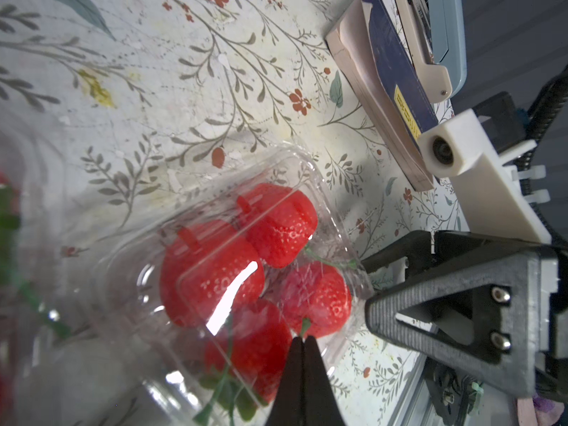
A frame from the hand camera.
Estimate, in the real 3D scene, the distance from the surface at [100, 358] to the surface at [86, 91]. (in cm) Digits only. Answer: 9.7
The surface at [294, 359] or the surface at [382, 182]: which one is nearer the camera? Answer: surface at [294, 359]
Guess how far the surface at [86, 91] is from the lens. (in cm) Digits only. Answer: 10.3
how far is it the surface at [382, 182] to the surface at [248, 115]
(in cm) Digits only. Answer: 14.6
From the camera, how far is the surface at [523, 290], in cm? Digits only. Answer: 9.5
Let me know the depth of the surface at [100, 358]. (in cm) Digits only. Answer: 9.5
